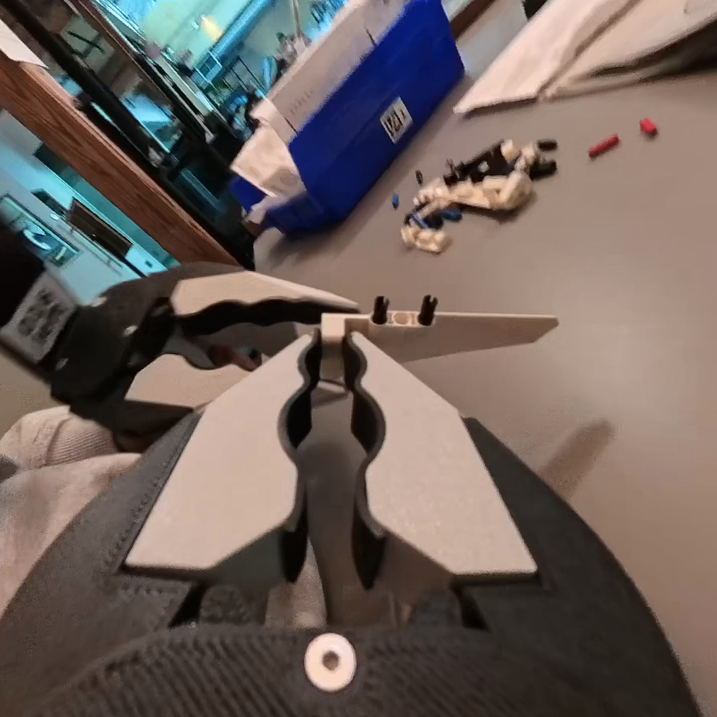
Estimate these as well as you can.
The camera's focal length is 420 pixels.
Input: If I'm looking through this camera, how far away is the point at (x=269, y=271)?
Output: Approximately 0.578 meters
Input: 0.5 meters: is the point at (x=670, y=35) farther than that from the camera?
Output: No
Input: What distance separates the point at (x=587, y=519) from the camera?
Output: Approximately 0.139 meters
